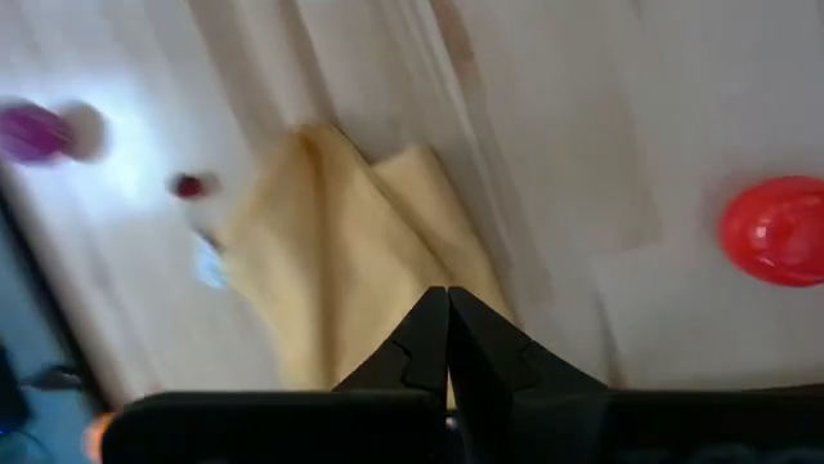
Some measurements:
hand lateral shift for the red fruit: Right by 6.4 inches.
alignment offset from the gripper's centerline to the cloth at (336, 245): Left by 2.5 inches / down by 1.9 inches.
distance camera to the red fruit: 7.8 inches.
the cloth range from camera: 11.1 inches.
